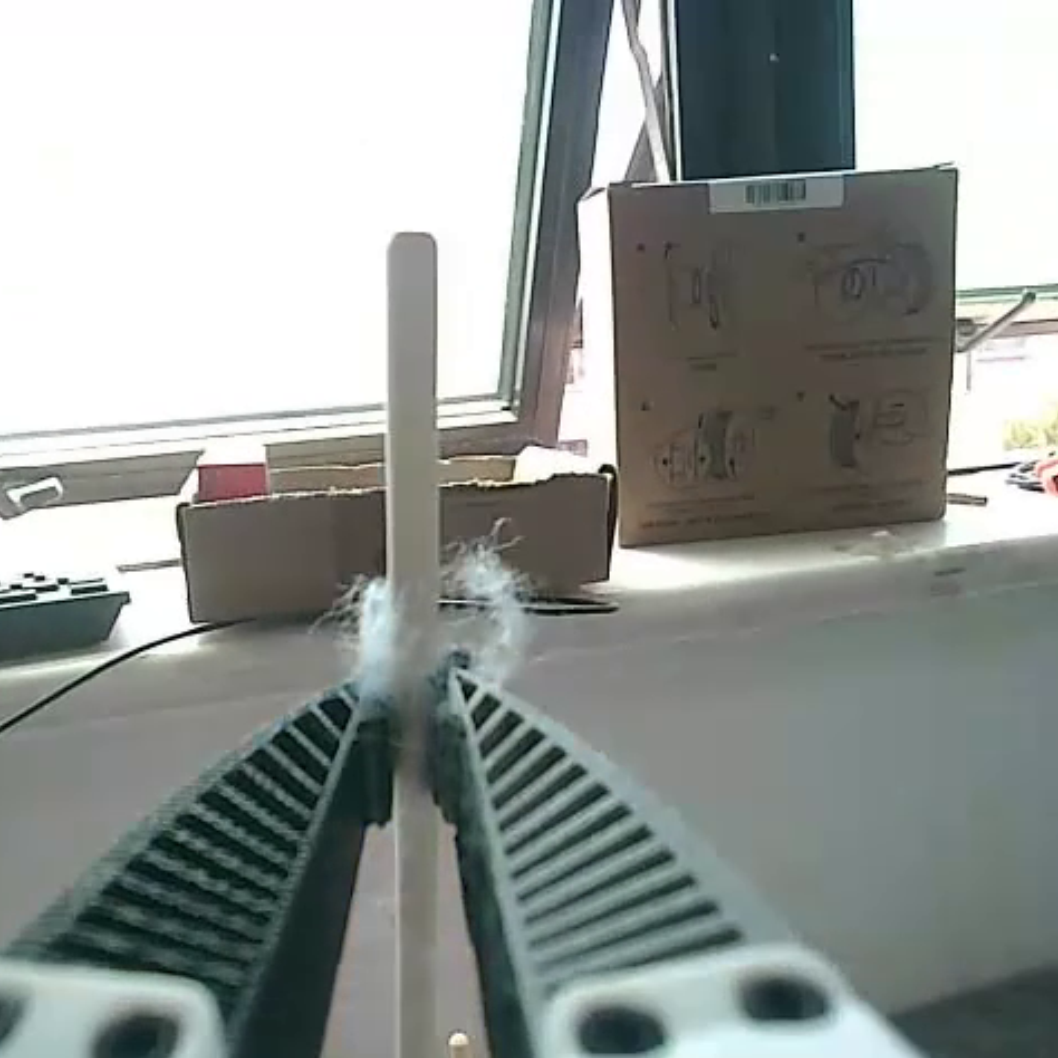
Tell me the width of the barcode-labelled box in the real world.
18.3cm

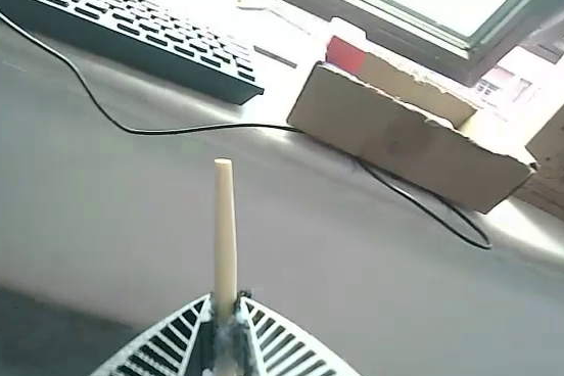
Tell me the width of the cardboard box in the real world.
5.1cm

